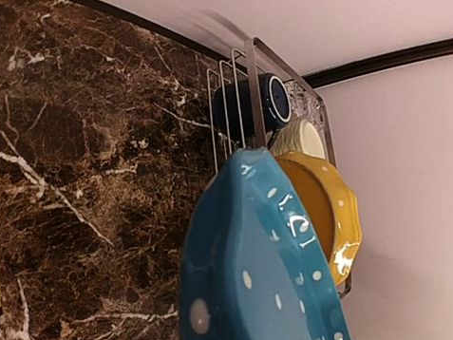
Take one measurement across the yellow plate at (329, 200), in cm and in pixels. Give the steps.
Actual span: about 13.3 cm
Edge pixels: (304, 154), (353, 257)
Apparent span = sqrt((353 - 304)^2 + (257 - 154)^2) = 114 px
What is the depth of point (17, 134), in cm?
22.2
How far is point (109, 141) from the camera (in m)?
0.315
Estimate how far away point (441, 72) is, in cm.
63.2
